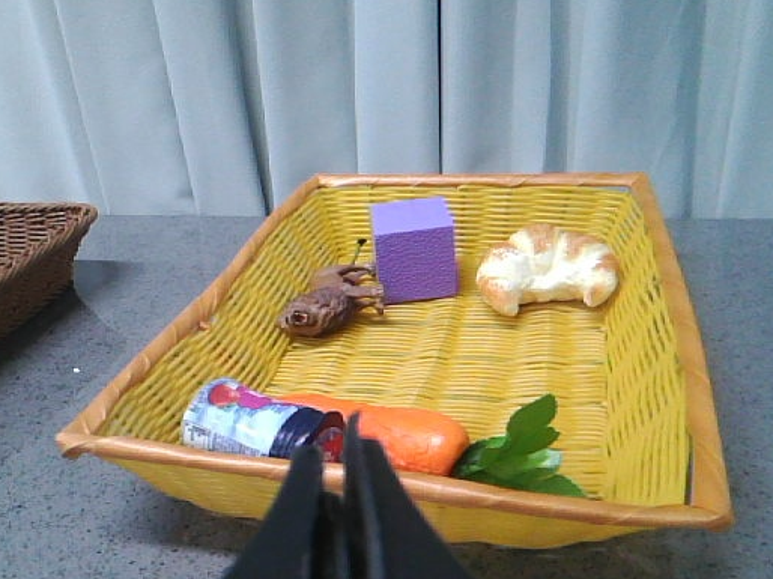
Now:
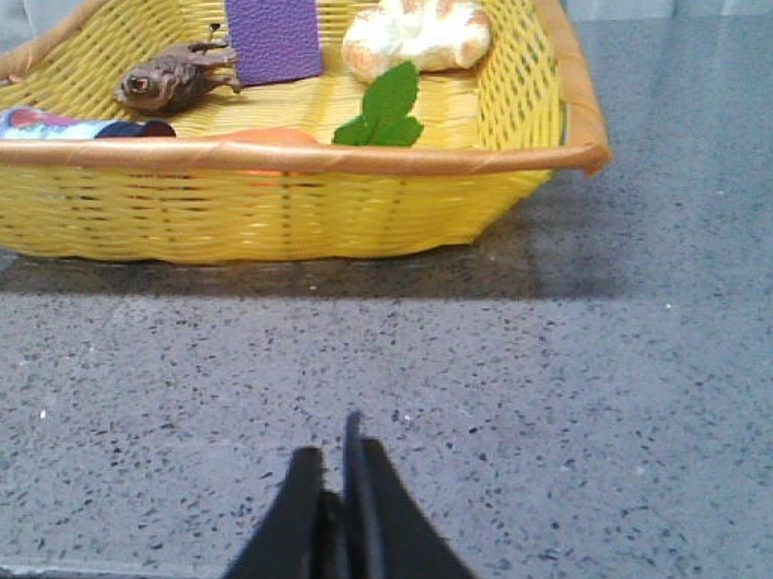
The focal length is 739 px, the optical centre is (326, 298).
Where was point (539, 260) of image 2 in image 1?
[666, 562]
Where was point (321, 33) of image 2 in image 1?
[456, 250]
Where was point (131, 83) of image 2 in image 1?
[294, 317]
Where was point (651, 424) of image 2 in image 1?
out of view
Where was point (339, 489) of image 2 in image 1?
on the gripper
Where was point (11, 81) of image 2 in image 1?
[201, 327]
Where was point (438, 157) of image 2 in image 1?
[578, 509]
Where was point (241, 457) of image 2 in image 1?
out of view
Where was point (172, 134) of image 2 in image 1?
[340, 419]
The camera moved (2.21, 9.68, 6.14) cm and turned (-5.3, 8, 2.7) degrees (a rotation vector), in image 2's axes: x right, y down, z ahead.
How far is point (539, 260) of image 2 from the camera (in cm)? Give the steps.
In image 1: (666, 562)
Lens distortion: small
With the camera's turn undone = (666, 562) rotated by (5.3, -8, -2.7) degrees = (550, 463)
Shift in y = 463 - 260 = 203 px
Pixels from centre = 463 - 298 = 165 px
Depth = (focal length × move down - pixels from centre × move ahead) / shift = (739 × 9.68 - 165 × 6.14) / 203 = (7153.52 - 1013.1) / 203 = 6140.42 / 203 = 30.2 cm
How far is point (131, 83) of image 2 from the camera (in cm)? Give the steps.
In image 1: (294, 317)
Lens distortion: small
With the camera's turn undone = (294, 317) rotated by (5.3, -8, -2.7) degrees = (188, 252)
Shift in y = 252 - 83 = 169 px
Pixels from centre = 252 - 298 = -46 px
Depth = (focal length × move down - pixels from centre × move ahead) / shift = (739 × 9.68 - (-46) × 6.14) / 169 = (7153.52 - (-282.44)) / 169 = 7435.96 / 169 = 44.0 cm
